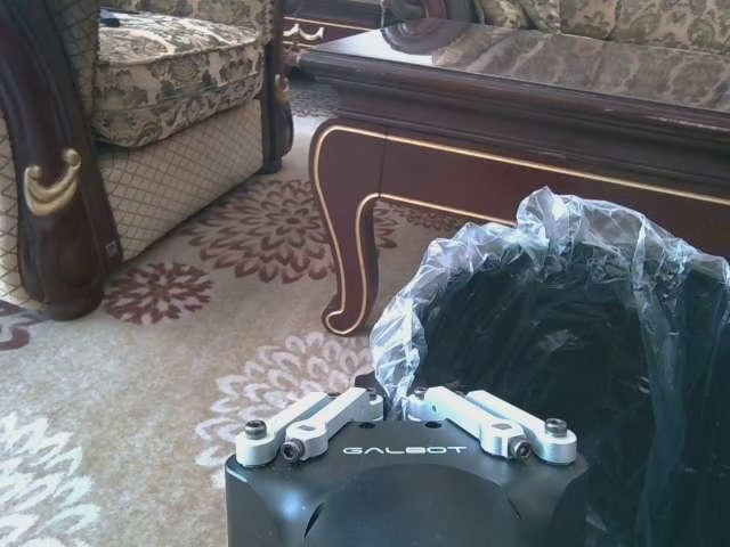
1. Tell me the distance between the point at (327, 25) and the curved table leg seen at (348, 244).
Around 1.41 meters, point to point.
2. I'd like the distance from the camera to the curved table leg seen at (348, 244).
Somewhere near 0.78 meters.
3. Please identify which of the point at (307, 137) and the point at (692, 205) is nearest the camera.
The point at (692, 205), I think.
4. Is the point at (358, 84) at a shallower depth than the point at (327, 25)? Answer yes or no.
Yes.
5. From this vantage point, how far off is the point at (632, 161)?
Looks like 0.57 meters.
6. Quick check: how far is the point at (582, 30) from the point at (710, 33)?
About 0.49 meters.
